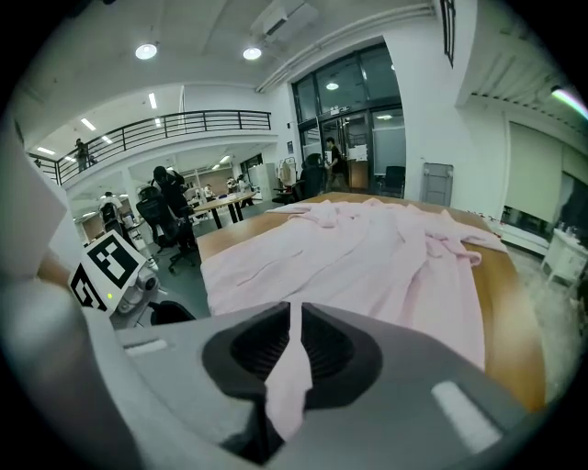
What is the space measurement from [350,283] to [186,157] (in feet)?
20.261

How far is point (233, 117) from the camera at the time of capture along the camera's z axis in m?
3.789

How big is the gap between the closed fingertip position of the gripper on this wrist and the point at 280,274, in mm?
169

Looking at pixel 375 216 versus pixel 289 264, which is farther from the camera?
pixel 375 216

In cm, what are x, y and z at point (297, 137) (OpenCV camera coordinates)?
(7.0, -357.5, 444.1)

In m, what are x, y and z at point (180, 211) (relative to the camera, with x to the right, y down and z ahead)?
(-1.727, -0.351, 1.718)

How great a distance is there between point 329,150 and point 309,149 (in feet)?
2.889

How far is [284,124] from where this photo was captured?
4.394 metres

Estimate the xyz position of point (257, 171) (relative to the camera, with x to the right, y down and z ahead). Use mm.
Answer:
(-1711, -2906, 5860)

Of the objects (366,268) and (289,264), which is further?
(289,264)

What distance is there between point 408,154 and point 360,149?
1365 millimetres

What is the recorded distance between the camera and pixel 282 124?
4438mm

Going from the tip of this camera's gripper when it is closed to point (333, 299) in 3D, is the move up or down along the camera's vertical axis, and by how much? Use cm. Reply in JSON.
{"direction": "down", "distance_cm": 4.8}

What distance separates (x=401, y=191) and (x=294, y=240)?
3583 mm

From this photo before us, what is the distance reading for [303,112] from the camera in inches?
159.46

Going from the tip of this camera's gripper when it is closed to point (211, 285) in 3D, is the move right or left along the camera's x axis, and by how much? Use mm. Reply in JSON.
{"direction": "left", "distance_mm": 172}

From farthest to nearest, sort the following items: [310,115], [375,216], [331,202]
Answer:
[310,115] > [331,202] > [375,216]

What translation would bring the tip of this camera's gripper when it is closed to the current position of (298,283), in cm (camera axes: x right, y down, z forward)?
(1.2, 3.5, 13.7)

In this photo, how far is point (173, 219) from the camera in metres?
1.602

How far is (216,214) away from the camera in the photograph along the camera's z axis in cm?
204.5

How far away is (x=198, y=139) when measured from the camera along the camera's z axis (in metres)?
3.203

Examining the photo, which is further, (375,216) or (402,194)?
(402,194)

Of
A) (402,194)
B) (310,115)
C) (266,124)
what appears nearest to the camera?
(402,194)

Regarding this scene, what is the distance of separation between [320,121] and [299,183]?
12.036 feet

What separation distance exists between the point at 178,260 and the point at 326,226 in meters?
2.661

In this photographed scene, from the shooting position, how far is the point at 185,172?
465.9cm

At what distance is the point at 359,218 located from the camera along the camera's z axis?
0.460m
